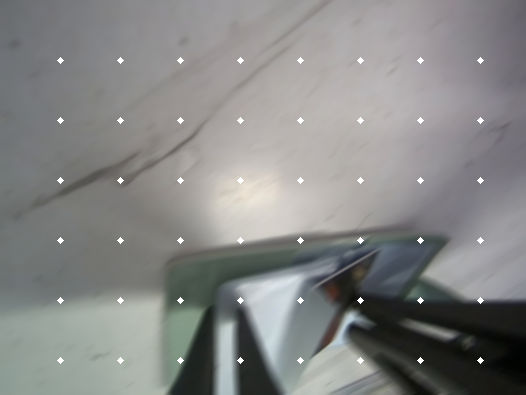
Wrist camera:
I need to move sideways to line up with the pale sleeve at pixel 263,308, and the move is 1.7 cm to the right.
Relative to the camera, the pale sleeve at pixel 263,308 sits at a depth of 11.4 cm.
